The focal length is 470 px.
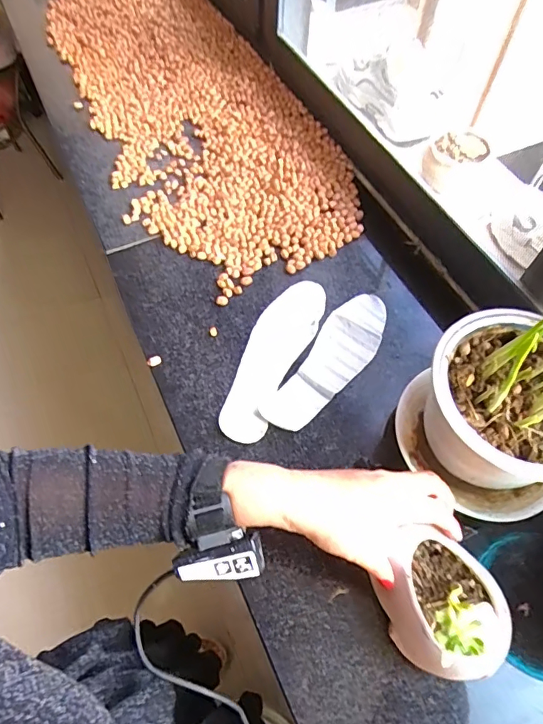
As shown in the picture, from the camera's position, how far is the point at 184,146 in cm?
73.5

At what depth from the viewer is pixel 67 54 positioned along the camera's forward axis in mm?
834

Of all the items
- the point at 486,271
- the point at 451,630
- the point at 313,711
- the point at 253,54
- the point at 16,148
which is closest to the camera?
the point at 451,630

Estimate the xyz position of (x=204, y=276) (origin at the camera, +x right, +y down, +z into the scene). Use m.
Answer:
(-0.087, -0.111, 0.609)

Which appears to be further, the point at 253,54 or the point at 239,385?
the point at 253,54

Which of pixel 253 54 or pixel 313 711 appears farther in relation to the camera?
pixel 253 54

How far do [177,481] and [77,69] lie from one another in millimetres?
823

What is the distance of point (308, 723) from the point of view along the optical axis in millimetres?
382

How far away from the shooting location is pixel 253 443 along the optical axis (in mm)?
495

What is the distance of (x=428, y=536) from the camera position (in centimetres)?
39.6

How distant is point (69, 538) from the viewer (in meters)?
0.342

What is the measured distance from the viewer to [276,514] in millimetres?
352

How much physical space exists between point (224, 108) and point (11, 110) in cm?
116.5

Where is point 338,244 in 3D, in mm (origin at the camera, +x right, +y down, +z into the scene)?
(91, -159, 640)

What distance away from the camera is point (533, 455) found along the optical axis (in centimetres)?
37.4

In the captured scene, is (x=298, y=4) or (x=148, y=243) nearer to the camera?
(x=148, y=243)

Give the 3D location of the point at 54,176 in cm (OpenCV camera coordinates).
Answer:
(-89.8, -76.8, 195.5)

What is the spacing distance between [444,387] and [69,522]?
12.25 inches

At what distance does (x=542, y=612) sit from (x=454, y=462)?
15.5 centimetres

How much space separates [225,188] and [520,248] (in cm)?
41.5

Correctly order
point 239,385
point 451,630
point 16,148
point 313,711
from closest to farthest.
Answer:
point 451,630, point 313,711, point 239,385, point 16,148

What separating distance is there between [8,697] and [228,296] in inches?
17.90

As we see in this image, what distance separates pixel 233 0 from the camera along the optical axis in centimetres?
88.7
